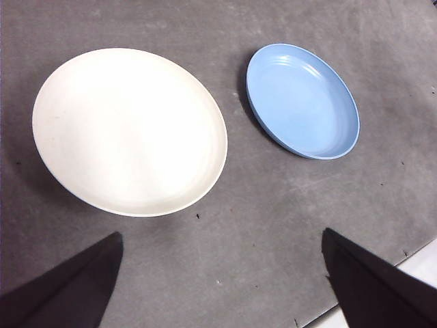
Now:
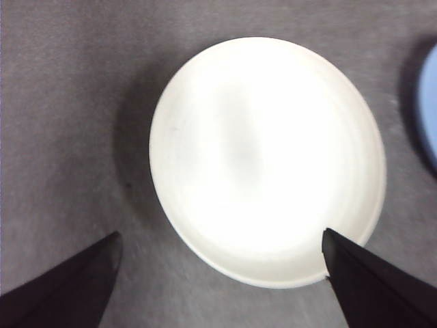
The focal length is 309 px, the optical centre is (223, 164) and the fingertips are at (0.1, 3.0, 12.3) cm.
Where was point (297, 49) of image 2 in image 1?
[156, 58]
